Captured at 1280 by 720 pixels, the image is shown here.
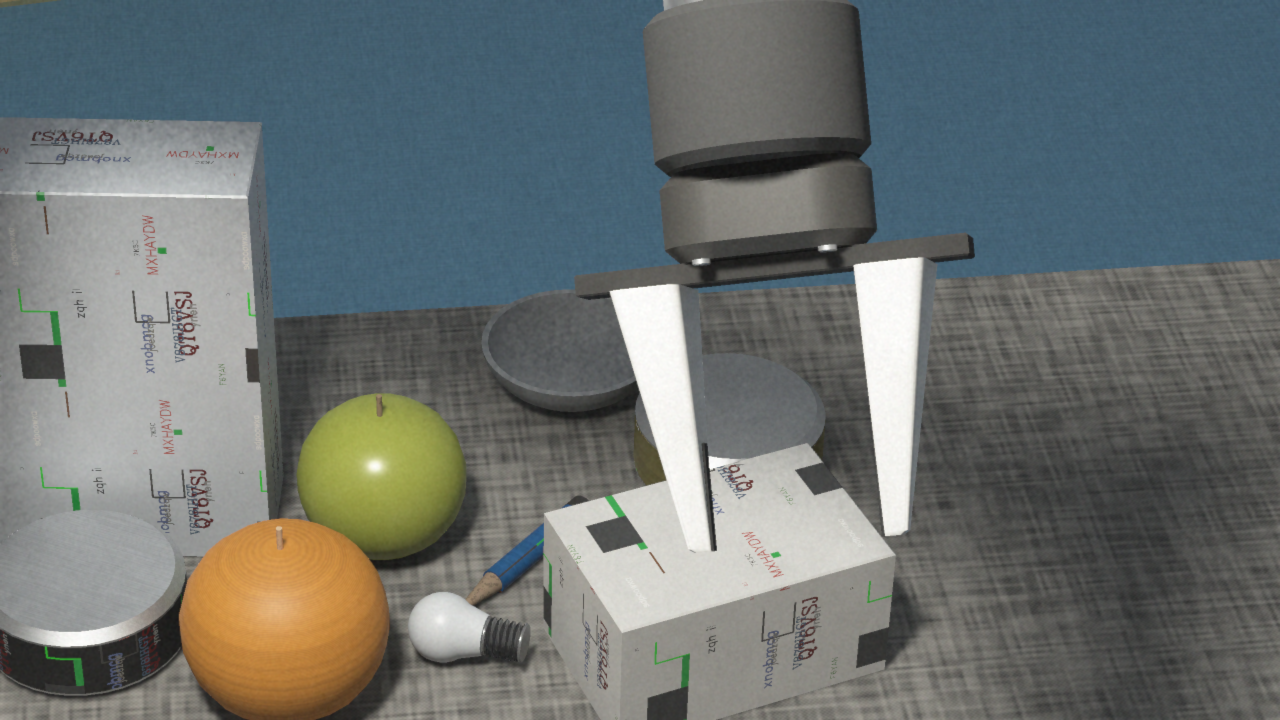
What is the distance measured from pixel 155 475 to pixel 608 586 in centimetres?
21.2

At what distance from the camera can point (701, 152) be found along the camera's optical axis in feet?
2.54

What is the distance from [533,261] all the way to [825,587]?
1467mm

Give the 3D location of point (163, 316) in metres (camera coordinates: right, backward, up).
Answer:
(-0.194, -1.208, 0.018)

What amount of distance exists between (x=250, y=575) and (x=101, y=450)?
123mm

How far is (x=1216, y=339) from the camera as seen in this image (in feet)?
4.70

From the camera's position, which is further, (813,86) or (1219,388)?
(1219,388)

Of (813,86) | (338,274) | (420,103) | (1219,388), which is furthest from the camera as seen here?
(420,103)

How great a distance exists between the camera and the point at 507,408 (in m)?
1.37

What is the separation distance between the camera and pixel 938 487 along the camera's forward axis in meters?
1.34

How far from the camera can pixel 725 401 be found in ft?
4.35

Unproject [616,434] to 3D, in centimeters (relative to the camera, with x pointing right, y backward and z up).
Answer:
(-1.1, -136.1, -3.4)

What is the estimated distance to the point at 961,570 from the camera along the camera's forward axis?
1290 mm

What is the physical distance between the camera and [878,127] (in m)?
2.83

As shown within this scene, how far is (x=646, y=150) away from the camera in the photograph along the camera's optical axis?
278.9 centimetres

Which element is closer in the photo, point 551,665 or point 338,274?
point 551,665

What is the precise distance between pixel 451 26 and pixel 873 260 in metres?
2.21
